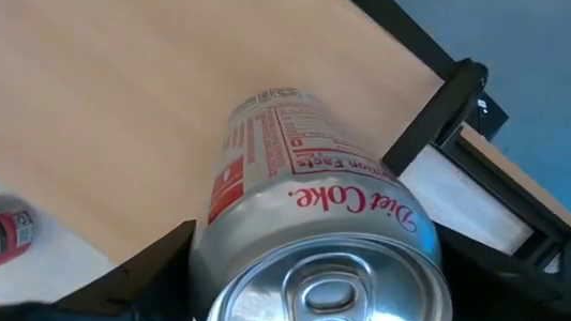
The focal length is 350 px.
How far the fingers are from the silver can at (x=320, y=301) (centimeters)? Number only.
3.4
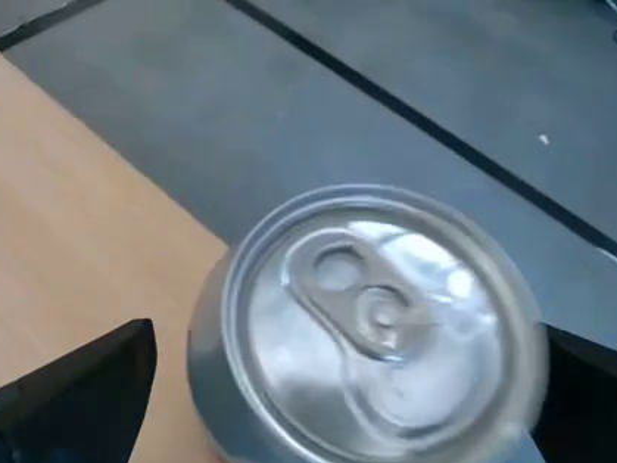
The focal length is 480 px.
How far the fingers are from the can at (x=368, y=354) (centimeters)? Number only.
3.0
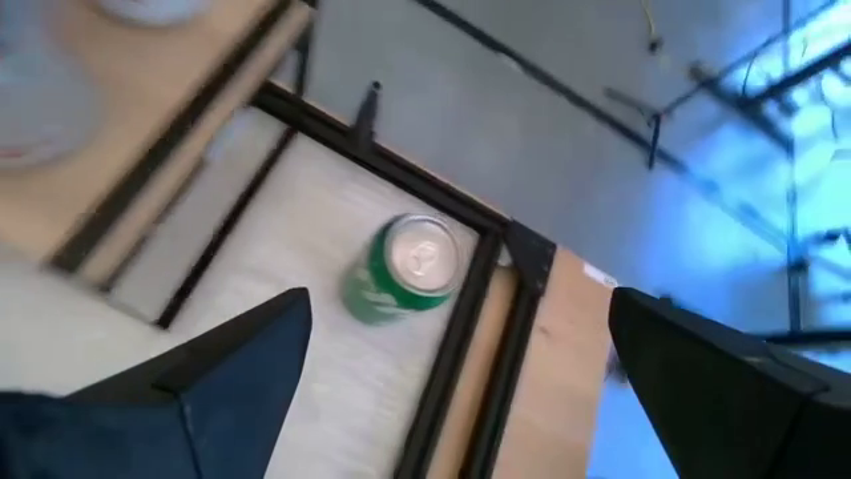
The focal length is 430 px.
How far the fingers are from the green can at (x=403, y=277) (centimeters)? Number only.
15.6
